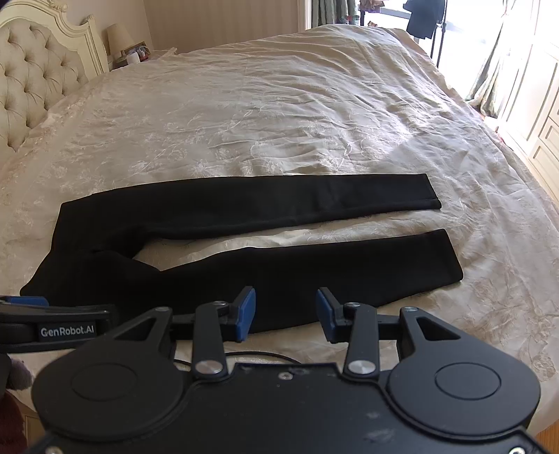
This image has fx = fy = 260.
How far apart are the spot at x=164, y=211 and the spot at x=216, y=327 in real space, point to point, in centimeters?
I get 43.6 cm.

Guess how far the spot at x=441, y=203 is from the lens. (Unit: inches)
17.1 in or so.

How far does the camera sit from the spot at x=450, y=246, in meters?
Roughly 0.368 m from the viewpoint.

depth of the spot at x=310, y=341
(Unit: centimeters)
The spot at x=310, y=341 sits about 30.6 cm away.

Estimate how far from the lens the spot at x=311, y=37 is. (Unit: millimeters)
1037 mm, roughly.

